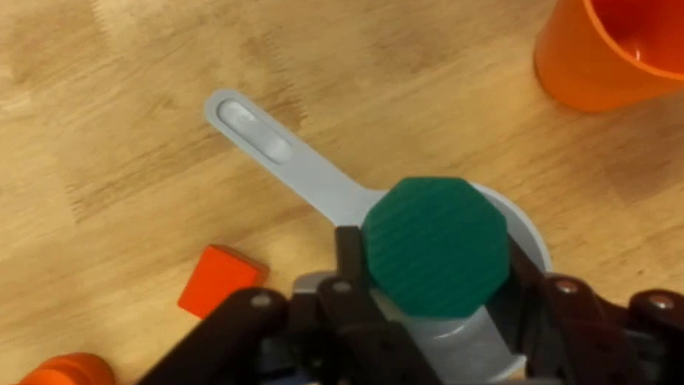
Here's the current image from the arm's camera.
In the real scene, the spot at pixel (501, 149) and the green block seen at (435, 248) are separated by 153 mm, point to point.
In this image, the depth of the green block seen at (435, 248) is roughly 148 mm.
From the viewpoint of this photo, the spot at pixel (302, 364) is 118 mm away.
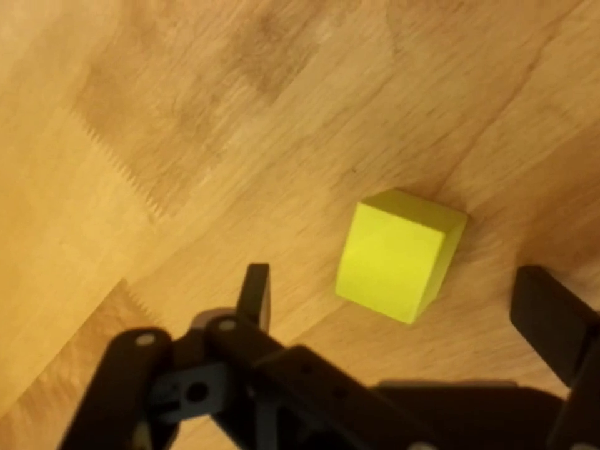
In the real scene, the yellow block seen at (393, 259) and the table seen at (184, 94) are separated by 110 mm, point to point.
In this image, the depth of the table seen at (184, 94) is roughly 188 mm.
From the viewpoint of this photo, the yellow block seen at (393, 259) is 141 mm away.
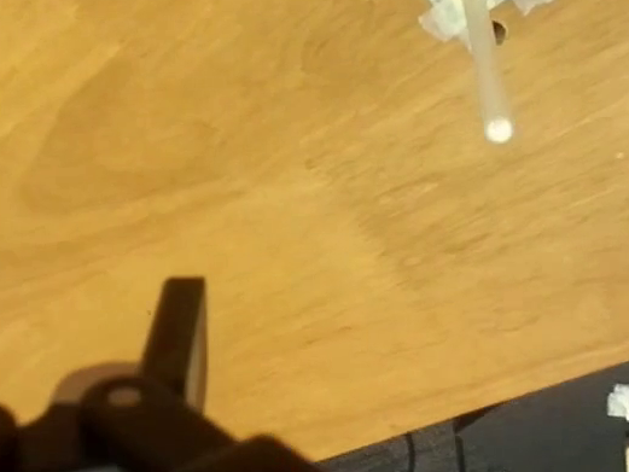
In the real scene, the table seen at (222, 132) and the thin white peg seen at (483, 47) are separated by 136 mm, point to point.
In this image, the depth of the spot at pixel (302, 351) is roughly 411 mm.
From the viewpoint of this photo, the table seen at (222, 132) is 352 mm away.
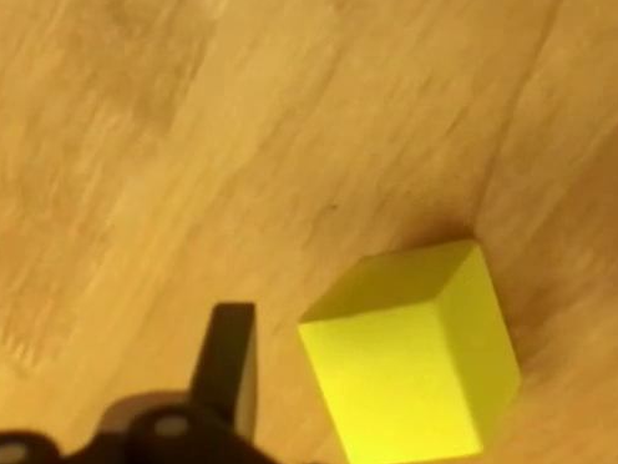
In the real scene, the spot at pixel (283, 62) and the yellow block seen at (411, 357) are separated by 65 mm, point to point.
In this image, the depth of the yellow block seen at (411, 357) is roughly 170 mm.
From the viewpoint of this photo, the wooden desk seen at (226, 26) is 187 mm away.
